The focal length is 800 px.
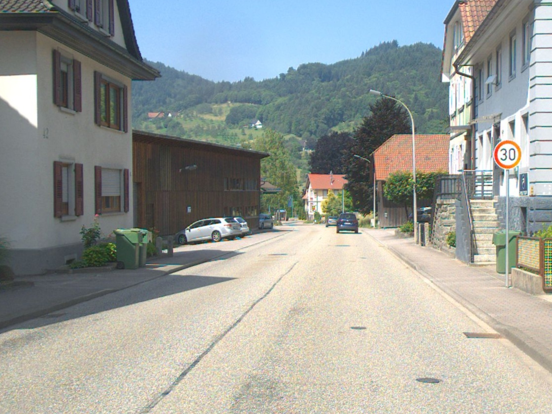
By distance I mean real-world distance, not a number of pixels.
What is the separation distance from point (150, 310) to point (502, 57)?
16010 mm

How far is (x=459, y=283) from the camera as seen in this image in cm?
1757

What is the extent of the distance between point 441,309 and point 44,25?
525 inches

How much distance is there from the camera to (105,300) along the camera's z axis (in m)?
15.4

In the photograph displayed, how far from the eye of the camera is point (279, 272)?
20.7m

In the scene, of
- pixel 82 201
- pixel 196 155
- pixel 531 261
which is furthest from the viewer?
pixel 196 155

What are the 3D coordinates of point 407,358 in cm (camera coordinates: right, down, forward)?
(144, 158, 859)

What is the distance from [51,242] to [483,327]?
48.1 feet

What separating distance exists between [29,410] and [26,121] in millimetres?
16337

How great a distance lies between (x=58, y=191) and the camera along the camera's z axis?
903 inches

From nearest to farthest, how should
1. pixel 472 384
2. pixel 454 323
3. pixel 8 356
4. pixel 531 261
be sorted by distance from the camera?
1. pixel 472 384
2. pixel 8 356
3. pixel 454 323
4. pixel 531 261

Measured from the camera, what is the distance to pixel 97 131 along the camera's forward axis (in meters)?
26.5

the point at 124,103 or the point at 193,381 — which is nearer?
the point at 193,381

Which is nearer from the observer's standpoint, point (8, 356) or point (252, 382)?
point (252, 382)

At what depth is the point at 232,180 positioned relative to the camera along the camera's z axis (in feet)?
231

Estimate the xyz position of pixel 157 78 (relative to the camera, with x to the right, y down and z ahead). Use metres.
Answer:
(-4.56, -4.75, 31.34)

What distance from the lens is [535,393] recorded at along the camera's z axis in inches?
271

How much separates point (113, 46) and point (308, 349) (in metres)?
18.8

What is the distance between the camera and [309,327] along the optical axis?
35.9 ft

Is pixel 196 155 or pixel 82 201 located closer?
pixel 82 201

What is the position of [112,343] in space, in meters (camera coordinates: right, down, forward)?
(-1.99, 1.59, 9.92)

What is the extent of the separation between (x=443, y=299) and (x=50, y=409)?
9.59 meters

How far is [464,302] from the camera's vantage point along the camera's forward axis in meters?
14.0
